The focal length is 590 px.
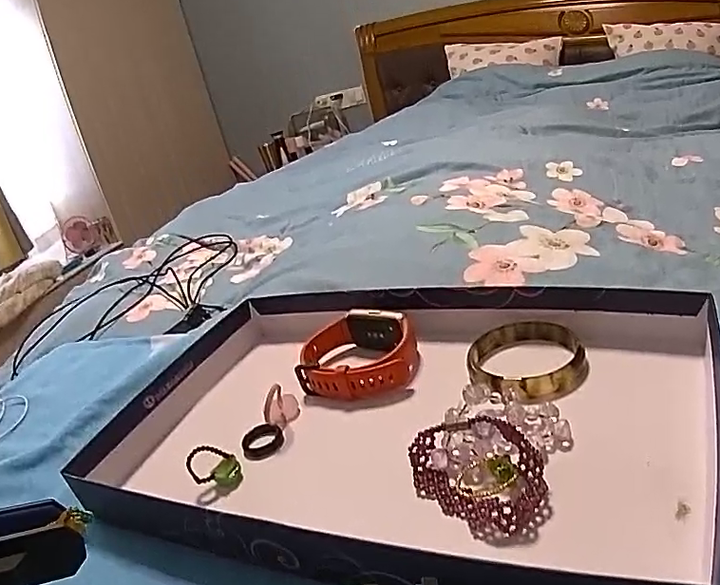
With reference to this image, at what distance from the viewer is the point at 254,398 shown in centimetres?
33.8

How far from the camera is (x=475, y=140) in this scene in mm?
1115

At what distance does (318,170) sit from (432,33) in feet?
3.806

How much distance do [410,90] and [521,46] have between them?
0.526m

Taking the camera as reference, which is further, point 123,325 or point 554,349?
point 123,325

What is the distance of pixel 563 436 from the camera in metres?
0.232

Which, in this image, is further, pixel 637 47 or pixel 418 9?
pixel 418 9

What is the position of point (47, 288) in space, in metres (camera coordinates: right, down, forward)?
(-1.276, -0.093, 2.171)

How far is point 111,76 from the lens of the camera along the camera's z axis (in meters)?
2.435

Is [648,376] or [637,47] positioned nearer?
[648,376]

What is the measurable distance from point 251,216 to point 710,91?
131.7 cm

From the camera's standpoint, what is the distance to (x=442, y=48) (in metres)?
2.182

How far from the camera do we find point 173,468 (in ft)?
0.967

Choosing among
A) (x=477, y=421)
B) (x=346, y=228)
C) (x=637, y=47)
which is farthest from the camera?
(x=637, y=47)

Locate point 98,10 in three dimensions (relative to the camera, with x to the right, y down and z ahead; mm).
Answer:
(-1202, -1415, 2342)

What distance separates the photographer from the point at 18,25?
2160 mm

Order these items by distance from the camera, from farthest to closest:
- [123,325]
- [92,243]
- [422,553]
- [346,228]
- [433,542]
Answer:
[92,243], [123,325], [346,228], [433,542], [422,553]

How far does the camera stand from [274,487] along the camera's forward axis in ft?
0.844

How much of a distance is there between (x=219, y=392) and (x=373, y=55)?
7.524ft

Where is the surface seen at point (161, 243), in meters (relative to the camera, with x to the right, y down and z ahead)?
(-0.426, -0.123, 1.221)

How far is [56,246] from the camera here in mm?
2536

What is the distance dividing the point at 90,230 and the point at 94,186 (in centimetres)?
20.9

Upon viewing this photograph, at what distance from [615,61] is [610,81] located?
0.115 m
